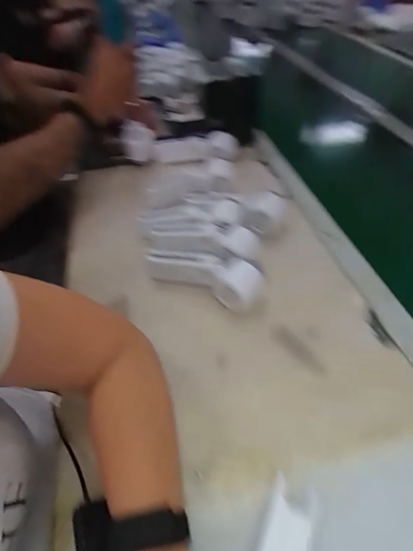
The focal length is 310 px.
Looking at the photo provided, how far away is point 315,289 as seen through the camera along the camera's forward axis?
441 mm

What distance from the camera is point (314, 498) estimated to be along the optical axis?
0.331m

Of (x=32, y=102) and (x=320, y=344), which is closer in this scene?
(x=320, y=344)

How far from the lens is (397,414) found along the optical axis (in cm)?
33.1

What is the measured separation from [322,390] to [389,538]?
0.142m

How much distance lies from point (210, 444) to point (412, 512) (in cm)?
20.8

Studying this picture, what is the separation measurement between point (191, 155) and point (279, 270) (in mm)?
328

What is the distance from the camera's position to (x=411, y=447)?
0.320 meters

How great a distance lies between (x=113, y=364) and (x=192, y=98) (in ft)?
1.797

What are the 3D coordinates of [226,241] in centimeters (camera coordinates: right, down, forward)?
(3.0, -5.0, 46.0)

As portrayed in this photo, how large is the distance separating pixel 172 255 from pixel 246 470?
27.1cm

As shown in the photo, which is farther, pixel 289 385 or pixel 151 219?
pixel 151 219

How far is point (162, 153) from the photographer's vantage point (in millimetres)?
629

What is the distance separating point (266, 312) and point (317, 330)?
70 millimetres

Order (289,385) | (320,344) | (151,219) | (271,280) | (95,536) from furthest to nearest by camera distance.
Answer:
1. (151,219)
2. (271,280)
3. (320,344)
4. (289,385)
5. (95,536)

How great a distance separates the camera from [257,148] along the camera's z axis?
0.678 metres

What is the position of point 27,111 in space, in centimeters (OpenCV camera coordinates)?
(-38.4, -35.0, 66.9)

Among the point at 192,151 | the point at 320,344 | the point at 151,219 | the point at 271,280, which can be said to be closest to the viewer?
the point at 320,344

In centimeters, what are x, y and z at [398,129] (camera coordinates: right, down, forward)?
(48.9, -37.3, 79.7)

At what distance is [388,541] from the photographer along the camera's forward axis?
0.303 m

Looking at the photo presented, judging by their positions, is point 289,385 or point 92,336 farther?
point 289,385

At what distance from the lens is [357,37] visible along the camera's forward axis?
1.087 metres

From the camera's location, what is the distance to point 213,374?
0.364 m
